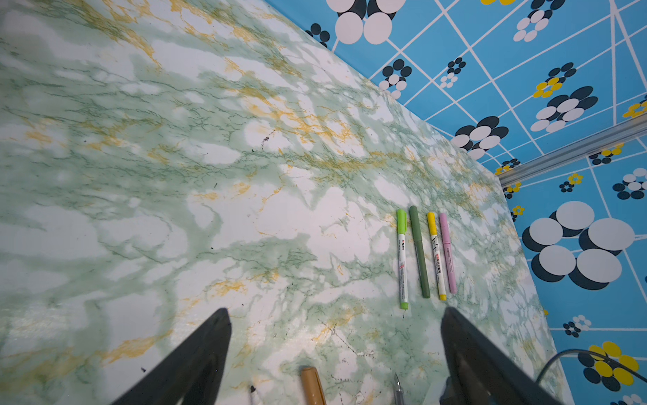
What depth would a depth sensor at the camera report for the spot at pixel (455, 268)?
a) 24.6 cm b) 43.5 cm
b
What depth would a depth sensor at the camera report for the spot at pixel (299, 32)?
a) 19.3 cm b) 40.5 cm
b
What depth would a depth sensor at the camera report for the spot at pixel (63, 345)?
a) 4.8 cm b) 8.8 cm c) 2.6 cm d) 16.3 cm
d
